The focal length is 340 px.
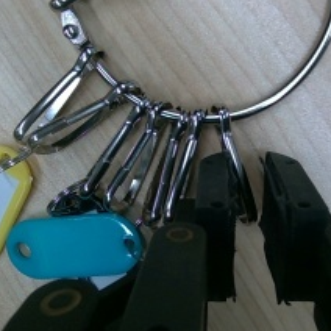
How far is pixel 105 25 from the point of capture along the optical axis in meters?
0.109

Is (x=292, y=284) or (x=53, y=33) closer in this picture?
(x=292, y=284)

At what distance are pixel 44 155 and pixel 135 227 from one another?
1.53 inches

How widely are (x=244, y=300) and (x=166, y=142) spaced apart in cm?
6.2

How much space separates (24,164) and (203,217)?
72mm

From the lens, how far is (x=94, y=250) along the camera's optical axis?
11.6cm

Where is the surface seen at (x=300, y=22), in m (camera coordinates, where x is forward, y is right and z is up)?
(0.098, 0.041, 0.044)

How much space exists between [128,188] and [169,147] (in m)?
0.020

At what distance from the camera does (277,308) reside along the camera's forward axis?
11.6cm

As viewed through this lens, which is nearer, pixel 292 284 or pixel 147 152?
pixel 292 284

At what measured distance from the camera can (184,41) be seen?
0.106 meters

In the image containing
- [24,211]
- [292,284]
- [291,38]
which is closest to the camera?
[292,284]

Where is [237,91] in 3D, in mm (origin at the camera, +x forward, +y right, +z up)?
(105, 23, 24)

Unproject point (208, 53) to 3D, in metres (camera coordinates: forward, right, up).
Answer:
(0.105, 0.014, 0.035)

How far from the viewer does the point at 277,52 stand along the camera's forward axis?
0.101m

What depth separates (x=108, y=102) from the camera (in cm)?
10.9

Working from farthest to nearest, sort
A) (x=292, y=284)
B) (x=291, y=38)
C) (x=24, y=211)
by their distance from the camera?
(x=24, y=211)
(x=291, y=38)
(x=292, y=284)

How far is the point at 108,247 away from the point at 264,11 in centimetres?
8.9

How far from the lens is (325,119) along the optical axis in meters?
0.102

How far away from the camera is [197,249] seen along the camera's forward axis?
6.6cm

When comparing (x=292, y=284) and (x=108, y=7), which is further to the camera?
(x=108, y=7)

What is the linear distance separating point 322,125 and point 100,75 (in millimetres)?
72

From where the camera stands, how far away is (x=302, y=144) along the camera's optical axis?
0.344ft
